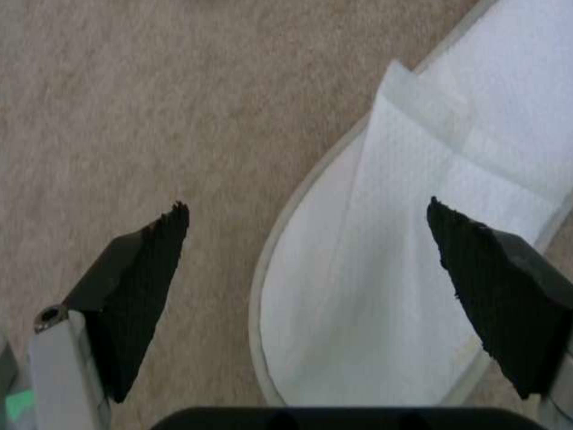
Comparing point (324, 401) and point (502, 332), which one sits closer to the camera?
point (502, 332)

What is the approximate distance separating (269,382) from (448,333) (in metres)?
0.086

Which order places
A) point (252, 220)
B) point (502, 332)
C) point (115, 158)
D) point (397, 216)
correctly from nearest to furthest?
point (502, 332) < point (397, 216) < point (252, 220) < point (115, 158)

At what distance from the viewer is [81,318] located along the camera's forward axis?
73mm

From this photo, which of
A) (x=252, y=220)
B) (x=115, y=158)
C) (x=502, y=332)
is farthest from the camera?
(x=115, y=158)

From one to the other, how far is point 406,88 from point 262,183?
9.8 cm

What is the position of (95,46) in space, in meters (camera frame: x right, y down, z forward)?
(-0.171, -0.113, 0.262)

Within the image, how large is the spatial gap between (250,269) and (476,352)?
124mm

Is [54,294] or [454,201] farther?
[54,294]

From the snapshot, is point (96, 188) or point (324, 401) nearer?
point (324, 401)

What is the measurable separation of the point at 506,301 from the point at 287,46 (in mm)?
183

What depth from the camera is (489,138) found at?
0.470 ft

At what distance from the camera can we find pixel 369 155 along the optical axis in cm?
12.9

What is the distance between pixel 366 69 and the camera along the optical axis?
7.74 inches

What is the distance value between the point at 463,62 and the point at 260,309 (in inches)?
5.92

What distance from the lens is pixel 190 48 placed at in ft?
0.776

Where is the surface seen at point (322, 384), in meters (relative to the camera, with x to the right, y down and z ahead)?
(0.017, 0.059, 0.136)

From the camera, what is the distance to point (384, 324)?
133 mm

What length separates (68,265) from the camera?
217 mm

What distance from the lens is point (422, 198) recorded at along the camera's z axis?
135mm

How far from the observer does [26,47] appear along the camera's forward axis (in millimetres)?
281

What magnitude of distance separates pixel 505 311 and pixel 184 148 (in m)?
0.200

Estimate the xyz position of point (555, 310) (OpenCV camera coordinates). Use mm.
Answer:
(64, 17, 70)
